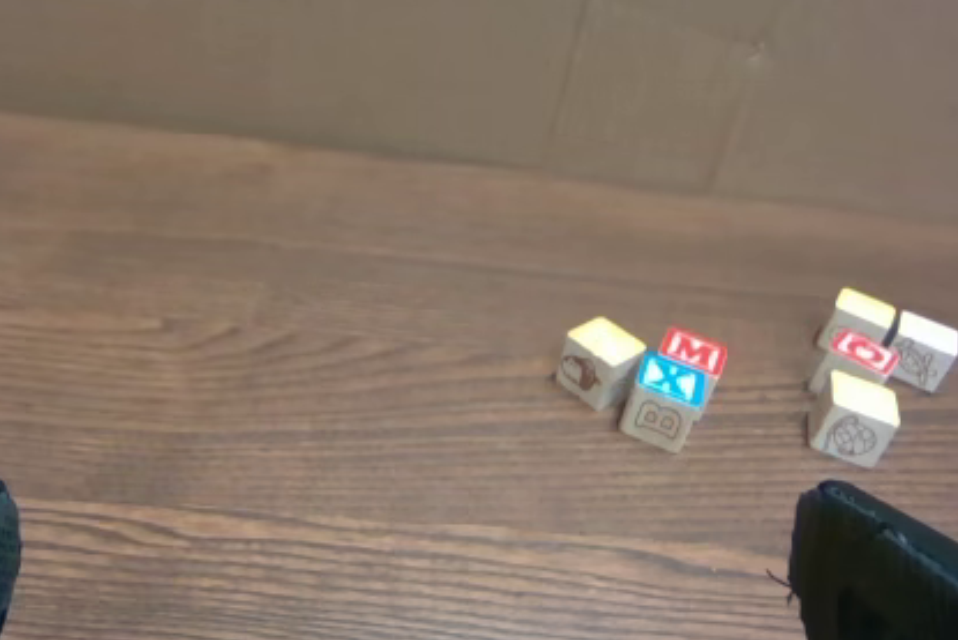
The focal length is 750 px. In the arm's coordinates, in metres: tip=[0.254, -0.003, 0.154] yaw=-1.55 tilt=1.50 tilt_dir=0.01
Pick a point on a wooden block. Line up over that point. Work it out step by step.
Wooden block: pixel (852, 423)
Where the gripper would land: below the picture
Error right in the picture ≈ 0.240 m
Error up in the picture ≈ 0.202 m
Picture right, in the arm's axes = (cos(yaw), sin(yaw)) = (cos(-1.55), sin(-1.55)) = (0.021, -1.000)
Picture up, in the arm's axes = (-sin(yaw), cos(yaw)) = (1.000, 0.021)
Move = error right × picture right + error up × picture up = 0.240 × (0.021, -1.000) + 0.202 × (1.000, 0.021) = (0.207, -0.236) m
Goal = tip + move = (0.254, -0.003) + (0.207, -0.236) = (0.461, -0.239) m
Distance to move = √(0.207² + (-0.236)²) = 0.314 m
Lined up before moving (within 0.02 m)? 0.314 ≥ 0.02, so no
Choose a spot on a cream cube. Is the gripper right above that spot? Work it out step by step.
Cream cube: pixel (926, 343)
Where the gripper would land: below the picture
Error right in the picture ≈ 0.320 m
Error up in the picture ≈ 0.271 m
Picture right, in the arm's axes = (cos(yaw), sin(yaw)) = (cos(-1.55), sin(-1.55)) = (0.021, -1.000)
Picture up, in the arm's axes = (-sin(yaw), cos(yaw)) = (1.000, 0.021)
Move = error right × picture right + error up × picture up = 0.320 × (0.021, -1.000) + 0.271 × (1.000, 0.021) = (0.278, -0.314) m
Goal = tip + move = (0.254, -0.003) + (0.278, -0.314) = (0.532, -0.317) m
Distance to move = √(0.278² + (-0.314)²) = 0.419 m
Lined up (within 0.02 m)? 0.419 ≥ 0.02, so no
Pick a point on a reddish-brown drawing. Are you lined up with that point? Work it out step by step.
Reddish-brown drawing: pixel (575, 368)
Where the gripper would land: below the picture
Error right in the picture ≈ 0.112 m
Error up in the picture ≈ 0.231 m
Picture right, in the arm's axes = (cos(yaw), sin(yaw)) = (cos(-1.55), sin(-1.55)) = (0.021, -1.000)
Picture up, in the arm's axes = (-sin(yaw), cos(yaw)) = (1.000, 0.021)
Move = error right × picture right + error up × picture up = 0.112 × (0.021, -1.000) + 0.231 × (1.000, 0.021) = (0.233, -0.107) m
Goal = tip + move = (0.254, -0.003) + (0.233, -0.107) = (0.487, -0.110) m
Distance to move = √(0.233² + (-0.107)²) = 0.256 m
Lined up (within 0.02 m)? 0.256 ≥ 0.02, so no
